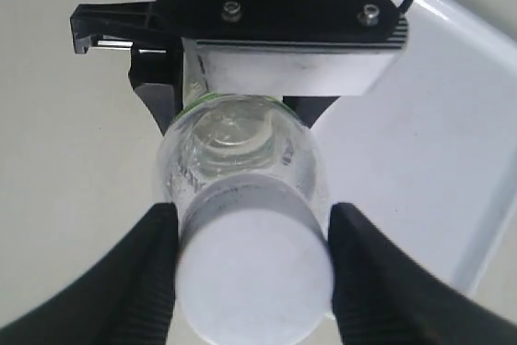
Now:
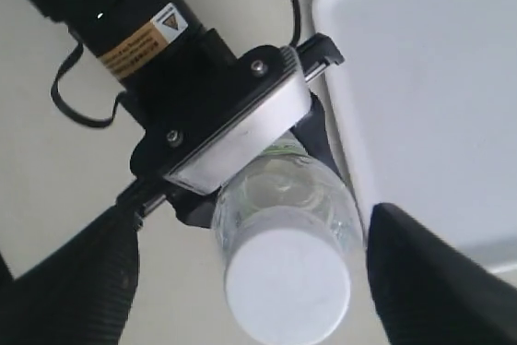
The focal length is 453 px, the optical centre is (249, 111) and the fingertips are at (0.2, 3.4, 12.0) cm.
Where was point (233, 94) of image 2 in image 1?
[323, 19]
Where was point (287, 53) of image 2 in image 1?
[402, 22]
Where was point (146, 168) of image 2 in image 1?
[175, 15]
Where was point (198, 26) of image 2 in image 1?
out of view
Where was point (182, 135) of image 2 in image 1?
[241, 15]
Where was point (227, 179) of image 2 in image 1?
[239, 95]
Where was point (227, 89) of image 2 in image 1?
[319, 8]
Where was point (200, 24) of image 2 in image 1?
out of view
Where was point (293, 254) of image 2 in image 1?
[280, 246]
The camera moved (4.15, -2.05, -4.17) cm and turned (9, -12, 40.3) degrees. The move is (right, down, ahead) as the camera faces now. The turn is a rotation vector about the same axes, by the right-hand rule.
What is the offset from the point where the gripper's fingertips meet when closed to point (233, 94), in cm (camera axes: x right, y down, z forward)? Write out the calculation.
Same point in image 1: (323, 19)
Lens distortion: small
With the camera's turn undone = (323, 19) rotated by (-9, 12, -40.3) degrees = (358, 25)
Shift in x = 358 - 233 = 125 px
Pixels from centre = 358 - 249 = 109 px
Depth = (focal length * move right - pixels from centre * move ahead) / shift = (453 * 4.15 - 109 * (-4.17)) / 125 = (1879.95 - (-454.53)) / 125 = 2334.48 / 125 = 18.7 cm
Right of the camera = (x - centre x) * depth / focal length = (233 - 249) * 18.7 / 453 = -0.7 cm
Down from the camera = (y - centre y) * depth / focal length = (94 - 111) * 18.7 / 453 = -0.7 cm
Offset = (right, down, depth) - fingertips = (-0.7, -0.7, 18.7) - (0.2, 3.4, 12.0) = (-0.9, -4.1, 6.7) cm
Would the fingertips close on that exact spot? no
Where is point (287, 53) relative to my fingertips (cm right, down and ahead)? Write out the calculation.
Same point in image 1: (402, 22)
Lens distortion: small
With the camera's turn undone = (402, 22) rotated by (-9, 12, -40.3) degrees = (424, -29)
Shift in x = 424 - 287 = 137 px
Pixels from centre = 424 - 249 = 175 px
Depth = (focal length * move right - pixels from centre * move ahead) / shift = (453 * 4.15 - 175 * (-4.17)) / 137 = (1879.95 - (-729.75)) / 137 = 2609.7 / 137 = 19.0 cm
Right of the camera = (x - centre x) * depth / focal length = (287 - 249) * 19.0 / 453 = 1.6 cm
Down from the camera = (y - centre y) * depth / focal length = (53 - 111) * 19.0 / 453 = -2.4 cm
Offset = (right, down, depth) - fingertips = (1.6, -2.4, 19.0) - (0.2, 3.4, 12.0) = (1.4, -5.8, 7.0) cm
Would the fingertips close on that exact spot? no
